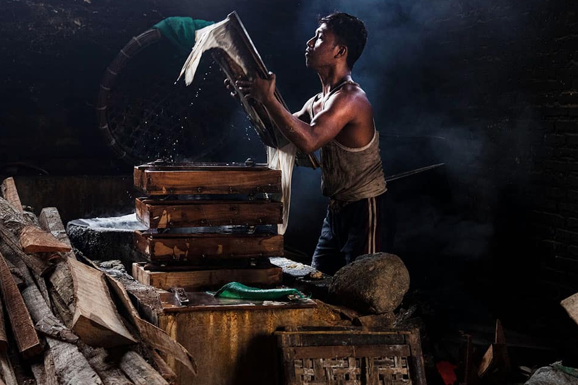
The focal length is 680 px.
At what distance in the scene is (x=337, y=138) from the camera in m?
4.41

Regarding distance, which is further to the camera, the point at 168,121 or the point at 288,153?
the point at 168,121

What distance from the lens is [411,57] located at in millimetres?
8385

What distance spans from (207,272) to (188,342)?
1.54 feet

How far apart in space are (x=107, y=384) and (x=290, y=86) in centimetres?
698

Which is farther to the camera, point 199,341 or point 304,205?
point 304,205

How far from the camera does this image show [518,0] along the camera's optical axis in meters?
6.69

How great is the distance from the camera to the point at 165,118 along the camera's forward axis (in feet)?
26.5

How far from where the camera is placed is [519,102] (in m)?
6.69

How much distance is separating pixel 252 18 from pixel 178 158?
2.13m

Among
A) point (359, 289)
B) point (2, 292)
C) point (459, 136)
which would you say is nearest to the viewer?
point (2, 292)

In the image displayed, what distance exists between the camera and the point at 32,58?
7.85 m

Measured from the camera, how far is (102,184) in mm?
7746

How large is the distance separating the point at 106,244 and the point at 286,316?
175 cm

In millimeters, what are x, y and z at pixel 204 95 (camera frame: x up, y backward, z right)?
(1202, -8349, -1046)

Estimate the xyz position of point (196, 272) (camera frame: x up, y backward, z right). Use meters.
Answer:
(-0.43, -3.63, -0.50)

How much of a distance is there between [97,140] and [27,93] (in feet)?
3.18

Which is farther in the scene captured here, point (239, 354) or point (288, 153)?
point (288, 153)

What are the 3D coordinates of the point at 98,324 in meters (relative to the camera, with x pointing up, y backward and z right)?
(-0.48, -2.42, -0.69)

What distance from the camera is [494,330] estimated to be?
20.7 ft

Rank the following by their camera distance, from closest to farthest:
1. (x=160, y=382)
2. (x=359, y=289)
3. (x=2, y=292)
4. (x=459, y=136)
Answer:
(x=160, y=382) → (x=2, y=292) → (x=359, y=289) → (x=459, y=136)

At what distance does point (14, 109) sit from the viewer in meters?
7.86

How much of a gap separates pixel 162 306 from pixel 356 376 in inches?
38.9
